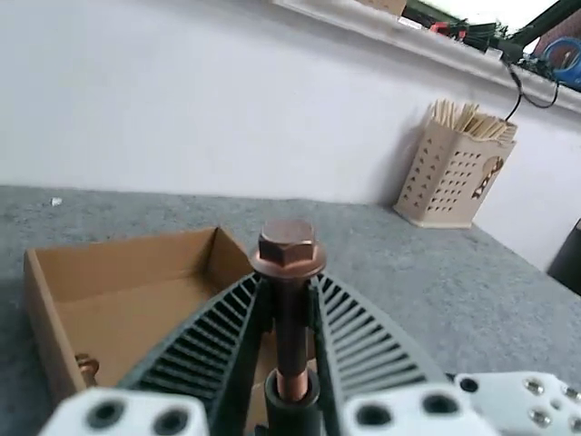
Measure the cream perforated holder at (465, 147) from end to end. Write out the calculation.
True span ≈ 20.1 cm
Endpoints: (425, 226), (480, 113)
Apparent span = √((480 - 425)² + (226 - 113)²) = 126 px
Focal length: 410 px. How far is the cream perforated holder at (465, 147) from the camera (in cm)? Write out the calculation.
Depth = focal length · true span / apparent span = 410 · 20.1 / 126 = 65.4 cm
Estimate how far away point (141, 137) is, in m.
0.446
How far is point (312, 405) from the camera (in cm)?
13.1
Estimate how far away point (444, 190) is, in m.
0.635
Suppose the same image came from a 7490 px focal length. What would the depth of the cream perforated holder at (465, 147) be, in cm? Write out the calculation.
Depth = focal length · true span / apparent span = 7490 · 20.1 / 126 = 1194.8 cm
